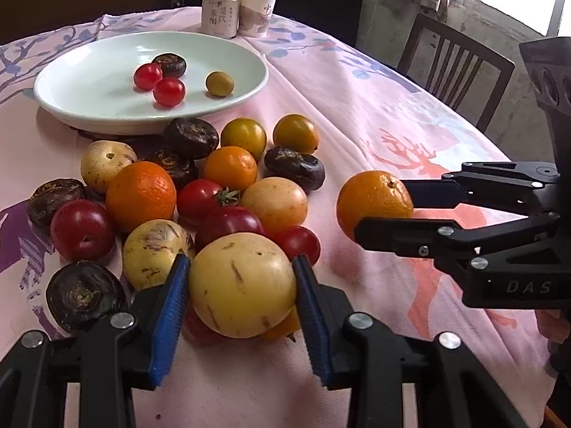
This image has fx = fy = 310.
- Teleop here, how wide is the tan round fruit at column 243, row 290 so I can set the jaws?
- approx. 3.9 cm
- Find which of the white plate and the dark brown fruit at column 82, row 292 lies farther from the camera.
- the white plate
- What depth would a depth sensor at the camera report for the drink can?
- approx. 44.0 cm
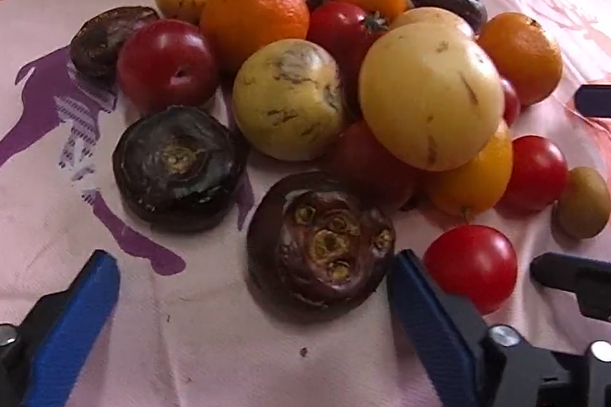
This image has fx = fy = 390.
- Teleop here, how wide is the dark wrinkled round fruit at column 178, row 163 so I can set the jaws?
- approx. 4.1 cm
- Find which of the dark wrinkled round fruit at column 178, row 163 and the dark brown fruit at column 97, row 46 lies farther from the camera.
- the dark brown fruit
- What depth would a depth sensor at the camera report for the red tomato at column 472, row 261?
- approx. 9.6 cm
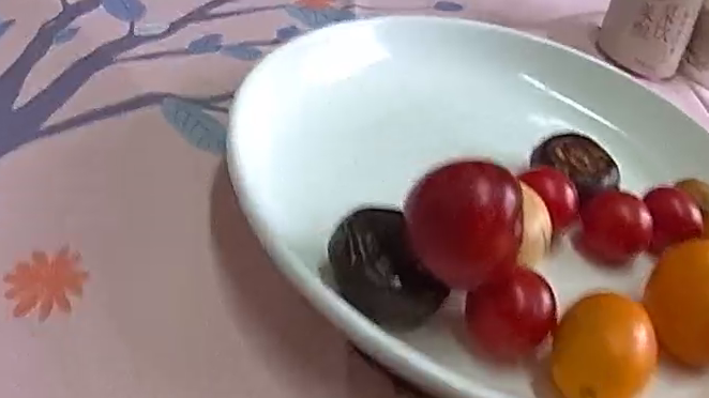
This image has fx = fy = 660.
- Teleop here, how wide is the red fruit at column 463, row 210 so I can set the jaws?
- approx. 3.4 cm
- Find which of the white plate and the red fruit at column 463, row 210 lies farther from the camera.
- the white plate
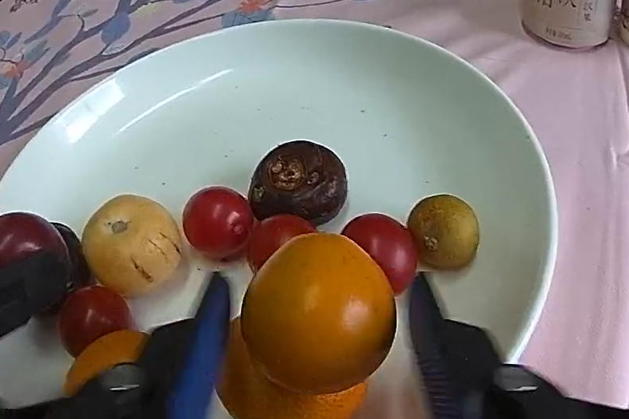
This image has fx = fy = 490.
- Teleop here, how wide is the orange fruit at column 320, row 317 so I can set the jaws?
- approx. 3.6 cm
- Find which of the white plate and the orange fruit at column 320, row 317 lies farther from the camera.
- the white plate
